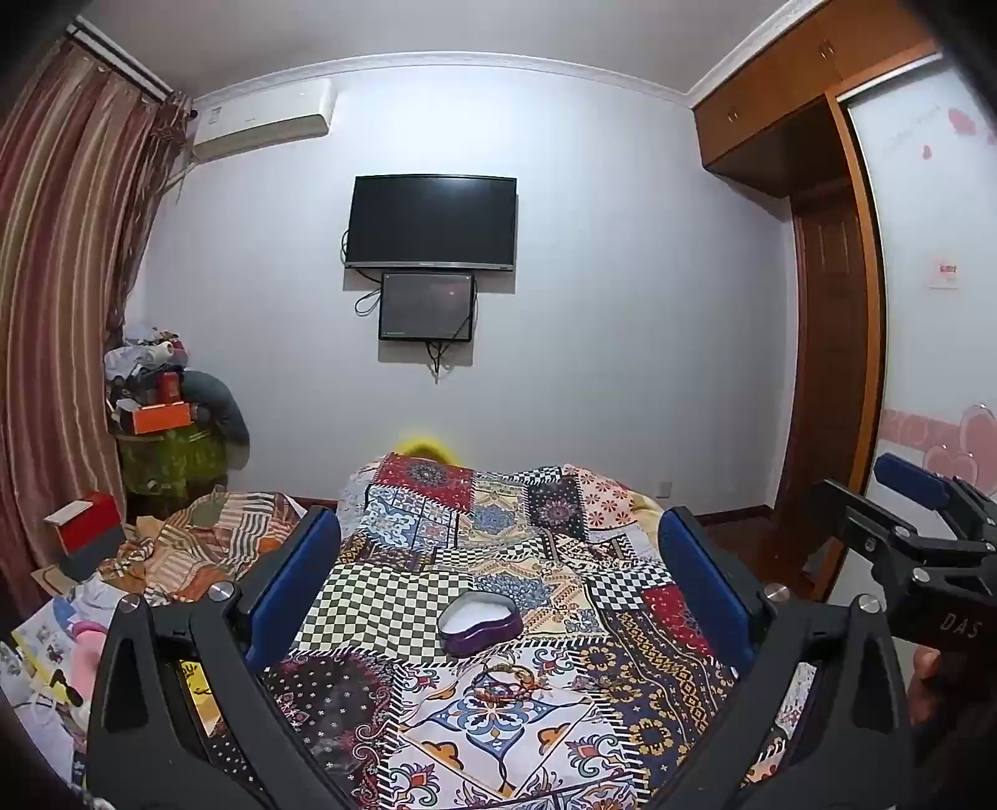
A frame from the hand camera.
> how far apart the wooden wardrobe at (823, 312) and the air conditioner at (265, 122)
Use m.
around 3.08m
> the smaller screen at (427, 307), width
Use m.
around 0.40m
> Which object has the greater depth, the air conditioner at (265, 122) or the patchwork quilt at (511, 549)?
the air conditioner
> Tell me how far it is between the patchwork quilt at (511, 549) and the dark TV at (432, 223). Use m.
around 1.35m
